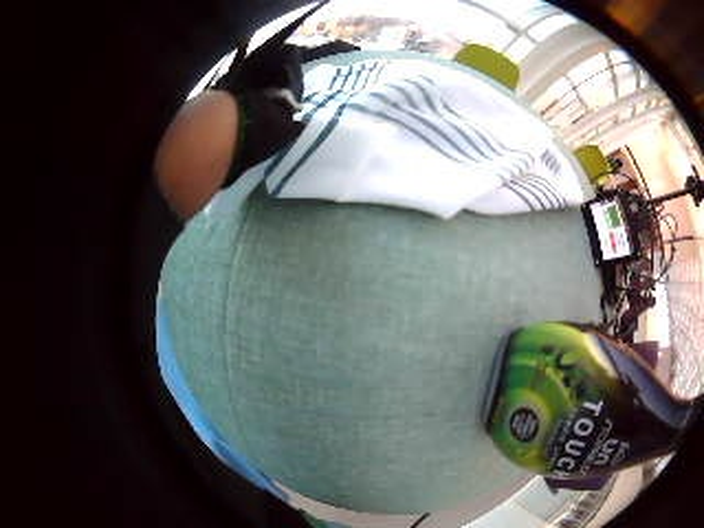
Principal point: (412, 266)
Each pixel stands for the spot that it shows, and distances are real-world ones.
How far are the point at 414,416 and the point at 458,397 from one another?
0.04 metres

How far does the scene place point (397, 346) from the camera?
0.11 meters

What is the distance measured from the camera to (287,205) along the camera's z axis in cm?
10.9

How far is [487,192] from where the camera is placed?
13.3 cm

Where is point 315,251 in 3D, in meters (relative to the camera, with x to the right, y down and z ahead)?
(-0.065, -0.010, 0.110)

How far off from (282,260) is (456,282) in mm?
126

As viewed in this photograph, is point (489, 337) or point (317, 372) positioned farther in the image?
point (489, 337)

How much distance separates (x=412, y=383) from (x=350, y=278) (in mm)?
84

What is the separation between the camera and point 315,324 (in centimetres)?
10.1

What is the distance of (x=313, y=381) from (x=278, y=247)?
0.310ft

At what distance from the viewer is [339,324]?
0.10 meters

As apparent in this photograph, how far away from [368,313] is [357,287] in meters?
0.02

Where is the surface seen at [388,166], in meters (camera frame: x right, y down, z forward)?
(-0.017, -0.069, 0.111)

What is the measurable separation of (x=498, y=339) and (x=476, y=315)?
3.2 cm

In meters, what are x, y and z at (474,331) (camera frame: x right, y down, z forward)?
(0.047, 0.050, 0.128)

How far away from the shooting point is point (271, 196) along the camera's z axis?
4.17 inches

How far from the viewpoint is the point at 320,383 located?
92 millimetres

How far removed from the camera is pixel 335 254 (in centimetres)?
11.3

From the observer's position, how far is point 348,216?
0.12 metres

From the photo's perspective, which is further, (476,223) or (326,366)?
(476,223)

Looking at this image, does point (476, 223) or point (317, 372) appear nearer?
point (317, 372)
